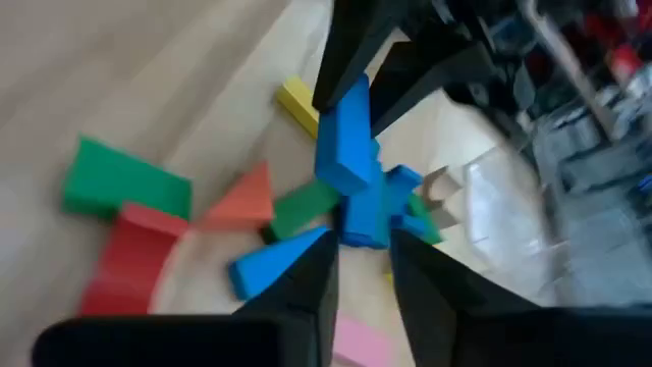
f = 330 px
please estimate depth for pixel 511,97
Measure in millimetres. I'd say 196 millimetres.
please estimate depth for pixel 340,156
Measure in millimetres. I'd say 138 millimetres.
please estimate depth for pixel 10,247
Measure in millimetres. I'd say 142 millimetres.
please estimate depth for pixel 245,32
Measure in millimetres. I'd say 284 millimetres.
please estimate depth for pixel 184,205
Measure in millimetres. I'd say 190 millimetres.
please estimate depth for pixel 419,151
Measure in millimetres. I'd say 395 millimetres.
